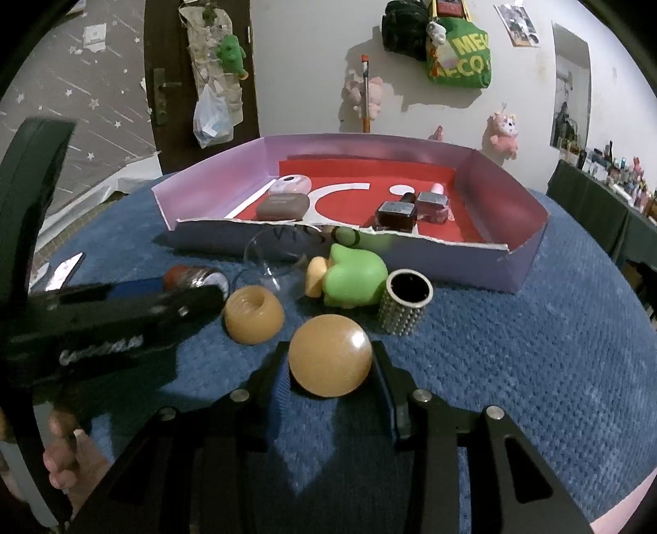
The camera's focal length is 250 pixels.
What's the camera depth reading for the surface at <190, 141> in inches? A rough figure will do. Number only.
33
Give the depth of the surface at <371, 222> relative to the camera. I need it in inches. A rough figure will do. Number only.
9
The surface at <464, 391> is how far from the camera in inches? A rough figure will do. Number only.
4
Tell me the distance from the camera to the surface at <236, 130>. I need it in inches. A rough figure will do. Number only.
44
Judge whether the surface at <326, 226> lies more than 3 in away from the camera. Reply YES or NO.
YES
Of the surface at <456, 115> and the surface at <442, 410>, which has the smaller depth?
surface at <442, 410>
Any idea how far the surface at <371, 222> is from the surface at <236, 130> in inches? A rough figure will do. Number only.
52
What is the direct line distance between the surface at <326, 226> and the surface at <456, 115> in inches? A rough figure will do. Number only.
54
